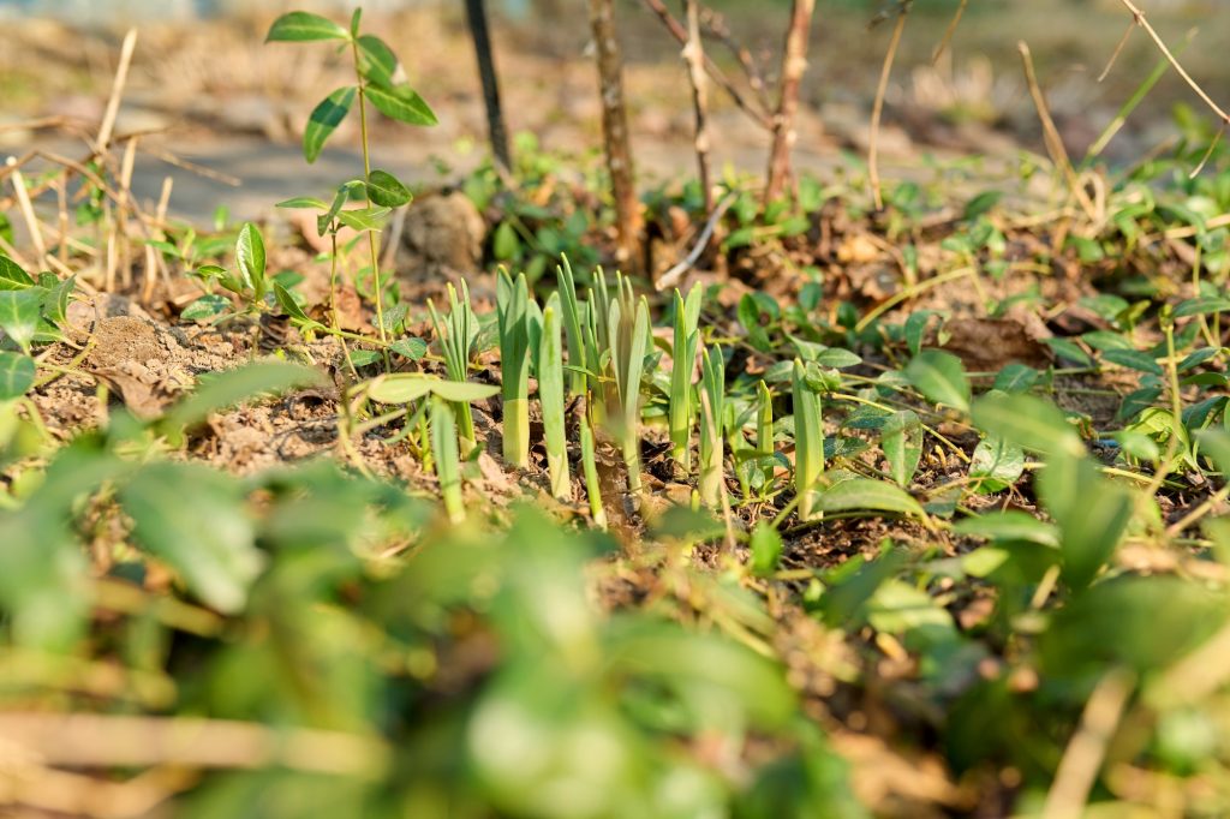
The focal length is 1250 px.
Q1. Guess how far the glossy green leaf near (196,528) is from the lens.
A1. Around 29.1 cm.

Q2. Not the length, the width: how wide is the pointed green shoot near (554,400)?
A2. I'd estimate 0.7 cm.

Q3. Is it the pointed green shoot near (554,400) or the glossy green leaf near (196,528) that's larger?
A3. The pointed green shoot is the bigger object.

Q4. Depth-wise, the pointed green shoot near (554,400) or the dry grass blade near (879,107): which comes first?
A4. The pointed green shoot is nearer the lens.

